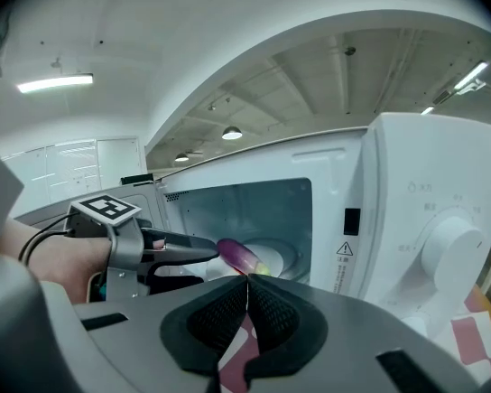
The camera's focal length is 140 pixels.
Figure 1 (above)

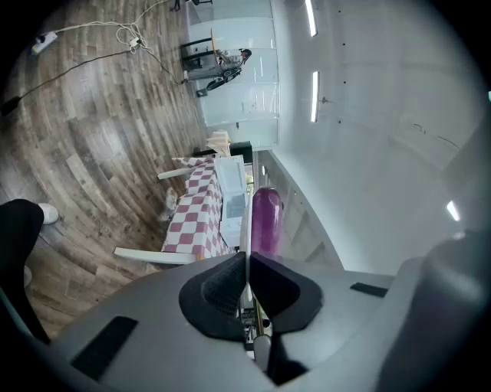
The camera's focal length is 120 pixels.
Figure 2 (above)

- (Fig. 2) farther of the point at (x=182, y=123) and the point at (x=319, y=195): point at (x=319, y=195)
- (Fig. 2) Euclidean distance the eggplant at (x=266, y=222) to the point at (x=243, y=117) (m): 4.021
